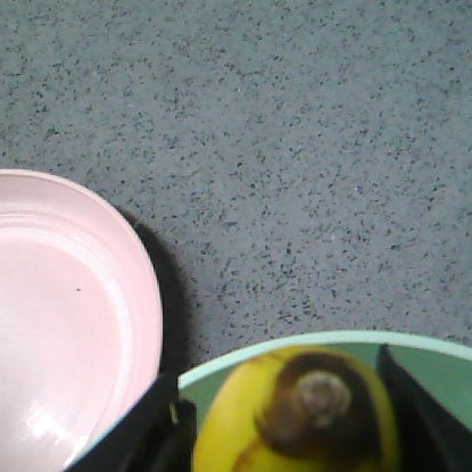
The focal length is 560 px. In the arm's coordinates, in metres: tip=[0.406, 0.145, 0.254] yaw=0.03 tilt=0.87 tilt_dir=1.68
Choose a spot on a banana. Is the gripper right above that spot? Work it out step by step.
Banana: pixel (295, 465)
Spot straight below the gripper: (284, 413)
Offset right in the image ≈ 0.005 m
Offset up in the image ≈ -0.016 m
Image right, in the arm's axes = (cos(yaw), sin(yaw)) = (cos(0.03), sin(0.03)) = (1.000, 0.030)
Image up, in the arm's axes = (-sin(yaw), cos(yaw)) = (-0.030, 1.000)
Move = offset right * image right + offset up * image up = 0.005 * (1.000, 0.030) + (-0.016) * (-0.030, 1.000) = (0.005, -0.016) m
Target = tip + move = (0.406, 0.145) + (0.005, -0.016) = (0.411, 0.129) m
Distance to move = sqrt(0.005^2 + (-0.016)^2) = 0.017 m
Lined up (within 0.02 m)? 0.017 < 0.02, so yes
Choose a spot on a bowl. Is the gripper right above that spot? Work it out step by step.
Bowl: pixel (35, 298)
Spot straight below the gripper: (284, 413)
Offset right in the image ≈ -0.135 m
Offset up in the image ≈ 0.092 m
Image right, in the arm's axes = (cos(yaw), sin(yaw)) = (cos(0.03), sin(0.03)) = (1.000, 0.030)
Image up, in the arm's axes = (-sin(yaw), cos(yaw)) = (-0.030, 1.000)
Move = offset right * image right + offset up * image up = -0.135 * (1.000, 0.030) + 0.092 * (-0.030, 1.000) = (-0.138, 0.088) m
Target = tip + move = (0.406, 0.145) + (-0.138, 0.088) = (0.268, 0.233) m
Distance to move = sqrt((-0.138)^2 + 0.088^2) = 0.164 m
Lined up (within 0.02 m)? 0.164 >= 0.02, so no
